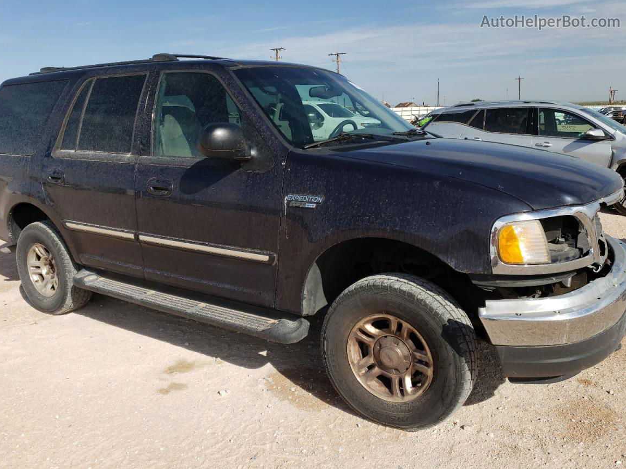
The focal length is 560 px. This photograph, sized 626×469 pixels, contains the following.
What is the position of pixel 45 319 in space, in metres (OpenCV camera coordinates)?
(-2.35, 0.75, 4.94)

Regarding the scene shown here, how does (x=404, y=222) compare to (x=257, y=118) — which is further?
(x=257, y=118)

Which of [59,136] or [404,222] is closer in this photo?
[404,222]

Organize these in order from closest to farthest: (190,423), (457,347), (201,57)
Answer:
1. (457,347)
2. (190,423)
3. (201,57)

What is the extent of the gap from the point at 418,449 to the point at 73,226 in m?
3.08

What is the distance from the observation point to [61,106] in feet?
14.9

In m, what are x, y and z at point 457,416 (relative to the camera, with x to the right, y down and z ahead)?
(0.83, 1.05, 3.24)

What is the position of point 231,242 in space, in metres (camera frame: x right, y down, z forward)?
(-0.49, 0.05, 3.43)

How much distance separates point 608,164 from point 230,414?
25.5ft

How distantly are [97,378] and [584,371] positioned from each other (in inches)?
127

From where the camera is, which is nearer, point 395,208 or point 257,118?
point 395,208

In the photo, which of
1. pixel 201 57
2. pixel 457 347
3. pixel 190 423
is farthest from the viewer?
pixel 201 57

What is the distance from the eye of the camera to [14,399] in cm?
354

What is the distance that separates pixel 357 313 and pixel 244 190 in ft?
3.22

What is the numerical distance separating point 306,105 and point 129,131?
4.30ft

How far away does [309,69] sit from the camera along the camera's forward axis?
13.5 feet

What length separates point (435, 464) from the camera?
2817mm

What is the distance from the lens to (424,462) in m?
2.84

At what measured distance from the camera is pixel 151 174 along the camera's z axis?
12.3 feet

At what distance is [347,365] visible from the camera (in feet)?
10.2

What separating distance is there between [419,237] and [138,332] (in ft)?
9.20

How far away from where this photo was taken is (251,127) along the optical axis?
335 centimetres

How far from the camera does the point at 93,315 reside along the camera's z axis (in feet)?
16.4
